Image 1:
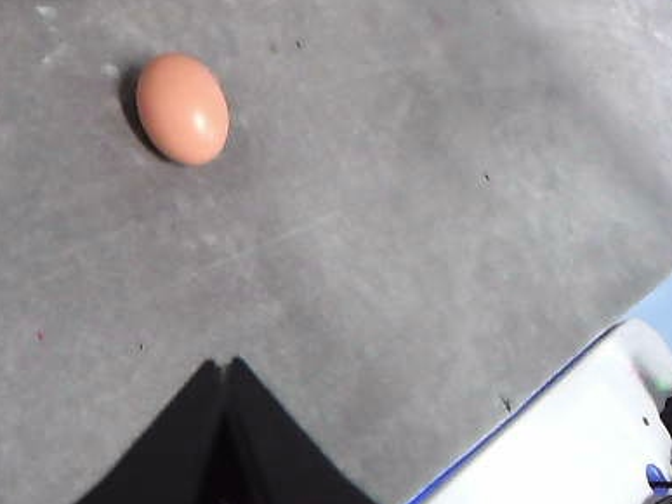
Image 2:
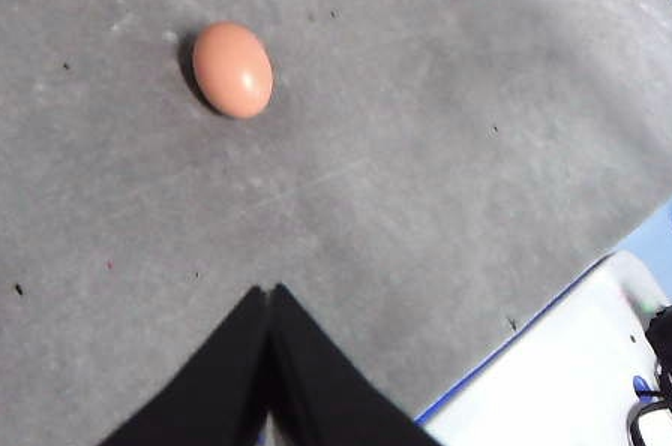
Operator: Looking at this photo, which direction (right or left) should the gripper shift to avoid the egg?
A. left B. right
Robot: B. right
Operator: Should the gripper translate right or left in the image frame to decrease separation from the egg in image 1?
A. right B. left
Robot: B. left
